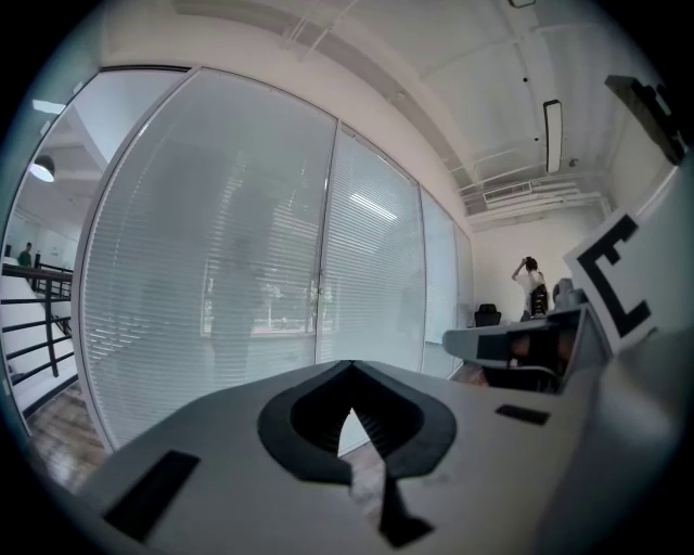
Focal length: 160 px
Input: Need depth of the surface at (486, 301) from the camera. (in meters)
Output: 3.01m.
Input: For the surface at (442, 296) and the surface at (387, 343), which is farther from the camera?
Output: The surface at (442, 296).
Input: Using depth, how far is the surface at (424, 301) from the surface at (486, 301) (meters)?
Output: 2.67m.
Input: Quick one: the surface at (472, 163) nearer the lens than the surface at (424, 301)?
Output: No.
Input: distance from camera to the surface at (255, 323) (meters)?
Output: 0.68m.
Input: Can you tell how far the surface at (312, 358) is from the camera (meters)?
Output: 0.83m.
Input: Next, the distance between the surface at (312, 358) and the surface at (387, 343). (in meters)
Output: 0.64m.
